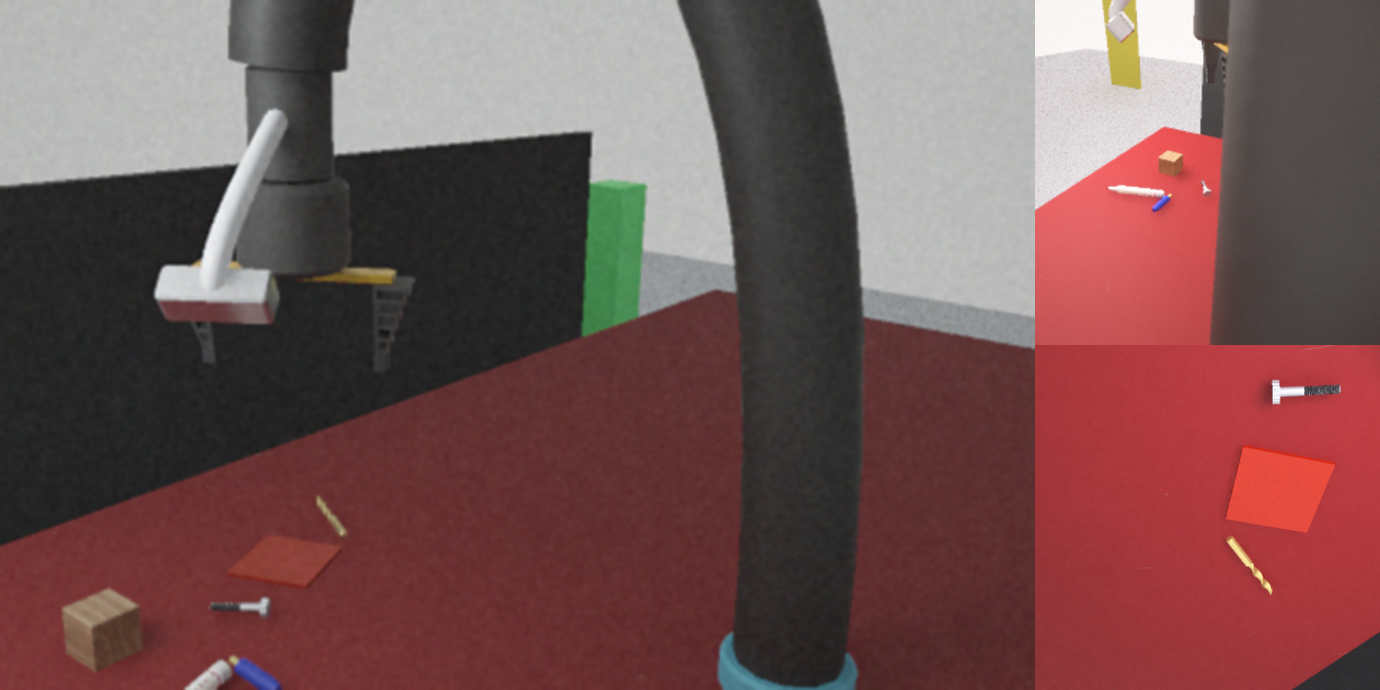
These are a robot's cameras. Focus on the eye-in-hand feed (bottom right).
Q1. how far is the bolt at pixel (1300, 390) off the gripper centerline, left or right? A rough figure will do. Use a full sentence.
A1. The horizontal offset in the image from the tool tip to the bolt at pixel (1300, 390) is 0.04 metres to the right.

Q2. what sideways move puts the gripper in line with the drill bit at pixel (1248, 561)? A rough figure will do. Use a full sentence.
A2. Compared with the fingertips, the drill bit at pixel (1248, 561) sits off to the side by 0.01 metres to the right.

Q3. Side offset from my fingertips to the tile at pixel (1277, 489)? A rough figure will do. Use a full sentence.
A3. To line the gripper up with the tile at pixel (1277, 489), it needs to move 0.03 metres to the right.

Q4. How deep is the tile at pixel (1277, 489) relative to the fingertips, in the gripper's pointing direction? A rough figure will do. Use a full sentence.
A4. Looking down the gripper's axis, the fingertips are behind the tile at pixel (1277, 489) by 0.19 metres.

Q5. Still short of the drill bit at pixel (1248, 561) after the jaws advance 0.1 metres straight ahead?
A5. yes

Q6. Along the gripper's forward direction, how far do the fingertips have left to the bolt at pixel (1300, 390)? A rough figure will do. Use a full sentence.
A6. The fingertips would draw even with the bolt at pixel (1300, 390) after a forward move of 0.19 metres.

